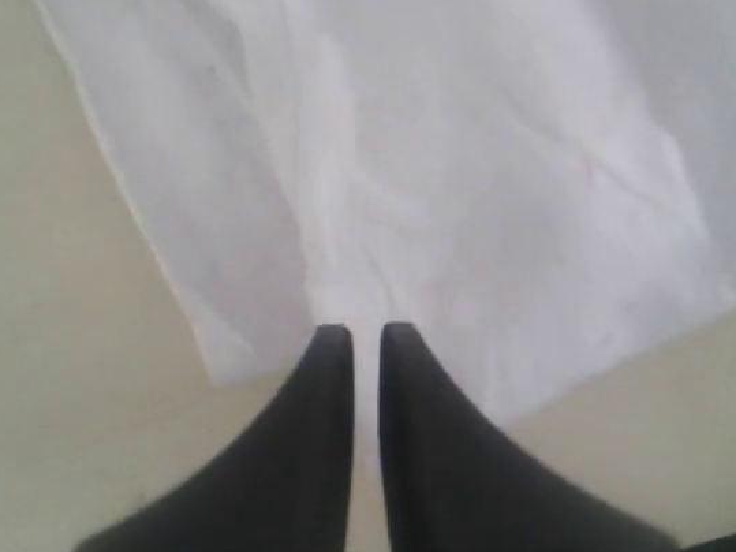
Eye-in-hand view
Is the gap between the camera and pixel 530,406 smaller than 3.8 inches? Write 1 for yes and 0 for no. 0
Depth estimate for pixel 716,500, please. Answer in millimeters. Around 241 millimeters.
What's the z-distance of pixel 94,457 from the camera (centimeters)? Around 21.6 centimeters.
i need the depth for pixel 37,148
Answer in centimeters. Around 18.7 centimeters.
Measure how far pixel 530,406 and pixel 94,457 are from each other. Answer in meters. Around 0.141 meters.
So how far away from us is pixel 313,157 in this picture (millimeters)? Around 194 millimeters.
